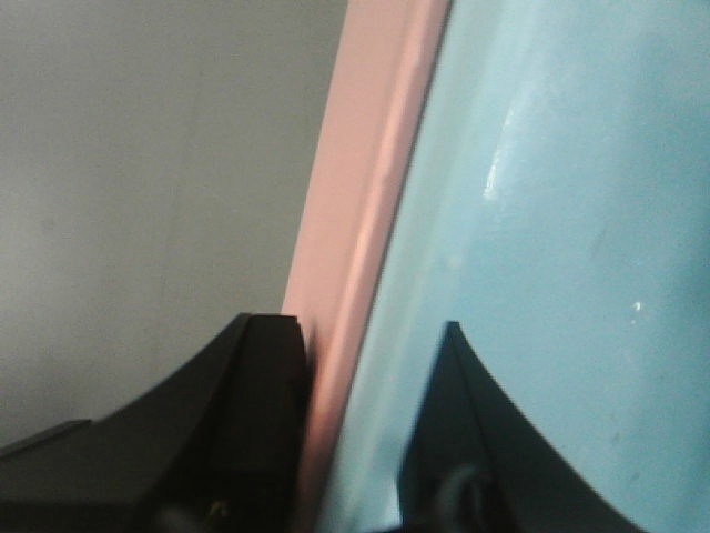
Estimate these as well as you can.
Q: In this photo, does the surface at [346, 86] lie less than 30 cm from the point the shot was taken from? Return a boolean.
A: True
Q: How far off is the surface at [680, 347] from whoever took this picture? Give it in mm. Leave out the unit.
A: 213
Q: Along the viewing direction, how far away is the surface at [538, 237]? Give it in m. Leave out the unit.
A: 0.175
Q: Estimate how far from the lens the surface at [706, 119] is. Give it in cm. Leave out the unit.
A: 18.6
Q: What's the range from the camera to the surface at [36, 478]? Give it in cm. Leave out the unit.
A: 5.7
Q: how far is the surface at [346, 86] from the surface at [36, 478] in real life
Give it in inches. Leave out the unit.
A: 5.7
